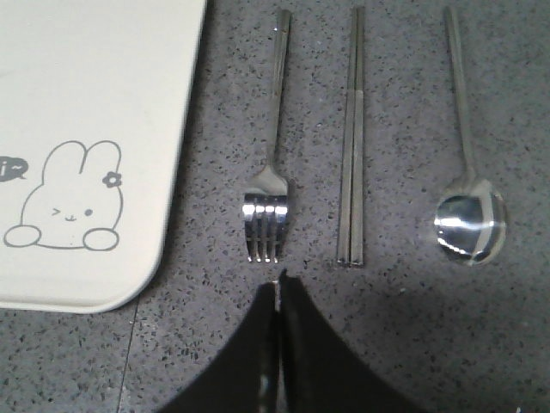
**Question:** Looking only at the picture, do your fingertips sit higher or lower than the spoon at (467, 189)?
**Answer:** The fingertips are lower in the picture.

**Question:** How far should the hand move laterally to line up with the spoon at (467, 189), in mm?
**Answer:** 106mm to the right or so.

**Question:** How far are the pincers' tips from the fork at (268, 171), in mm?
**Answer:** I estimate 129mm.

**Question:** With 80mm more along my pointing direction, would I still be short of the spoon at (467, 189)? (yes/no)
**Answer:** yes

